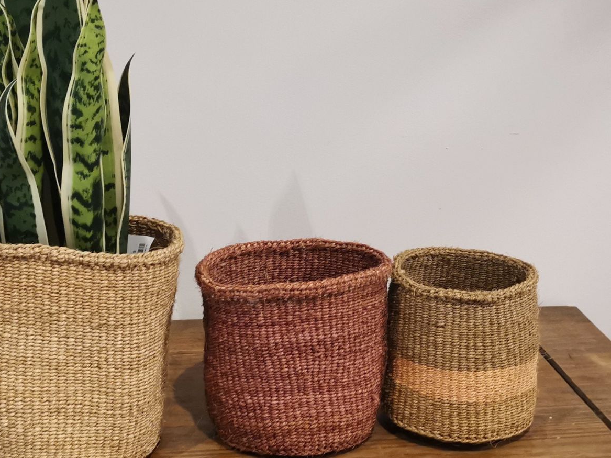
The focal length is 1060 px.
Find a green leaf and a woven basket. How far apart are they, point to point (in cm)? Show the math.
Green leaf: pixel (85, 140), depth ≈ 97.2 cm
Woven basket: pixel (461, 345), depth ≈ 104.7 cm
Offset in the image plane ≈ 41.1 cm
Depth offset = 104.7 − 97.2 = 7.5 cm
Total distance = √(offset in the image plane² + depth offset²) = √(41.1² + 7.5²) = 41.8 cm
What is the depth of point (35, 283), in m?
0.968
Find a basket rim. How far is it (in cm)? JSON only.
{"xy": [59, 250], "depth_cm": 96.1}
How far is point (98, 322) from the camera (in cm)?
98.1
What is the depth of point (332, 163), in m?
1.384
